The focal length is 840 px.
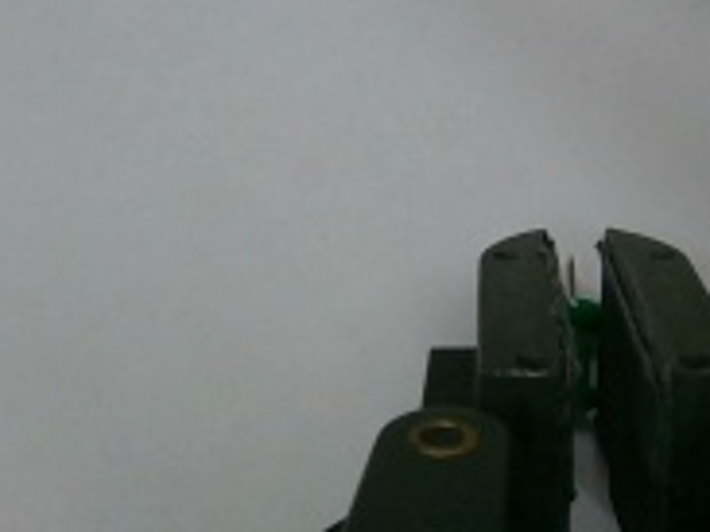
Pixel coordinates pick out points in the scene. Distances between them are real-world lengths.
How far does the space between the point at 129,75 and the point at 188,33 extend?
0.012m

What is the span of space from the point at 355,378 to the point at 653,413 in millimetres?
48

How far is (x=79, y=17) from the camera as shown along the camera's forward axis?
150 mm

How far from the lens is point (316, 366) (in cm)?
11.4

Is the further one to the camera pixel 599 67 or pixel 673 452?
pixel 599 67

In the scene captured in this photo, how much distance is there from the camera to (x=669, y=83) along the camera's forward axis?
121 mm

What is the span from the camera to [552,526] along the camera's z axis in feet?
0.245

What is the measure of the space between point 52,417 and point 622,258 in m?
0.077

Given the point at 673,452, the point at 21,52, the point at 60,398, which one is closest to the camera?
the point at 673,452

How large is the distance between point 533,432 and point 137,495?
0.058 m

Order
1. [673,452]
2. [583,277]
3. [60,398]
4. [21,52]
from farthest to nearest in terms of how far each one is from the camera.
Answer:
[21,52] > [60,398] > [583,277] > [673,452]

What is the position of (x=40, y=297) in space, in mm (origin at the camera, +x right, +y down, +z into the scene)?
(-43, 4, 127)

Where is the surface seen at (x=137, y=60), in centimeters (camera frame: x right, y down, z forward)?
(-3.4, -3.3, 14.3)

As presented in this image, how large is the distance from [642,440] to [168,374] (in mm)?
66

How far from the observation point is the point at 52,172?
5.38 inches

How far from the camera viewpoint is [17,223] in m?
0.134

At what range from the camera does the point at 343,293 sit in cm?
11.8

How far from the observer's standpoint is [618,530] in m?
0.084

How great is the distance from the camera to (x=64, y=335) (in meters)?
0.124

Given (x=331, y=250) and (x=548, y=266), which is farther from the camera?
(x=331, y=250)

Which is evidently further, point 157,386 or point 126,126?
point 126,126

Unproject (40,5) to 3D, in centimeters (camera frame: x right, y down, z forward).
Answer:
(-5.2, -4.4, 15.3)

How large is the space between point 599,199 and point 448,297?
0.026 m
